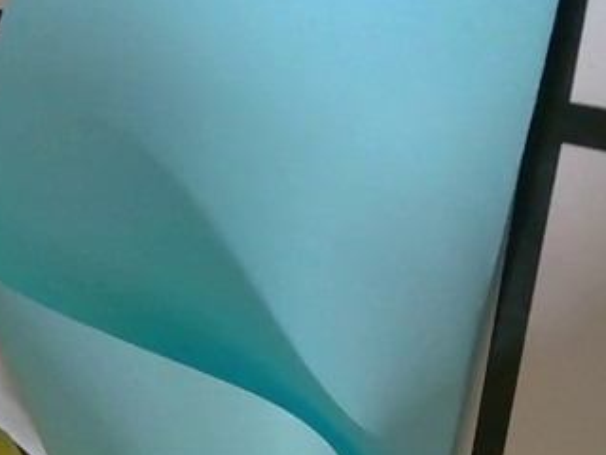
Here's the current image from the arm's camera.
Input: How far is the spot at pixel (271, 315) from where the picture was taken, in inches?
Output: 4.1 in.
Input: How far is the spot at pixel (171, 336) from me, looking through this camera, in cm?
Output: 12.1 cm.
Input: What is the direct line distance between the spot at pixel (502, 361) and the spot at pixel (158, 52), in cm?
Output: 6.7 cm.
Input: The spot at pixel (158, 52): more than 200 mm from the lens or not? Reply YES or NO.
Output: NO.
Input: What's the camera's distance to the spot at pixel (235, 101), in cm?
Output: 10.3 cm.
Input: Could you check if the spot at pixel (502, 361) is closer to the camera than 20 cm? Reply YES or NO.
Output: YES.
